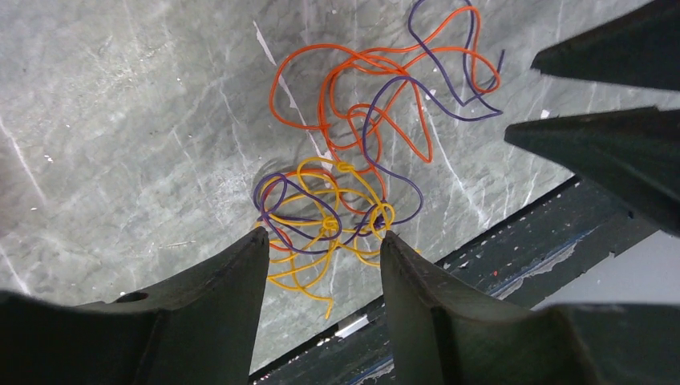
- Say whether the yellow knot at (325, 220) is less than 0.2 meters from the pincer tips. True or false?
= true
